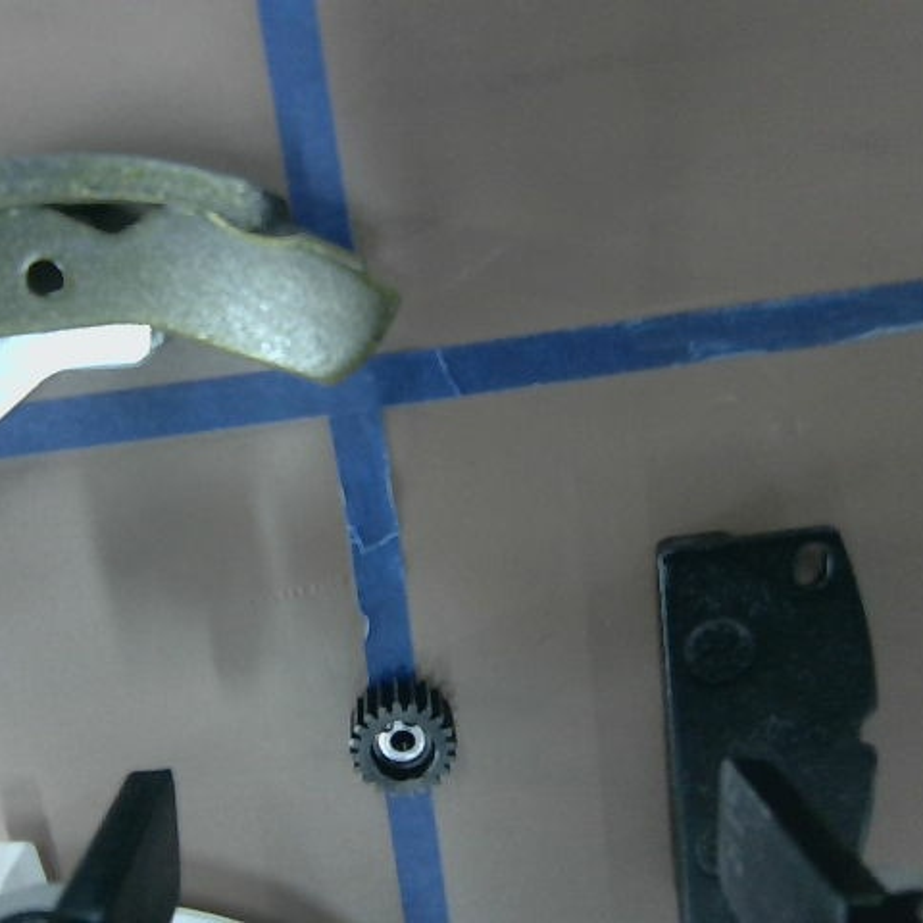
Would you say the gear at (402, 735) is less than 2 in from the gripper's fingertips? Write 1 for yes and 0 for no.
1

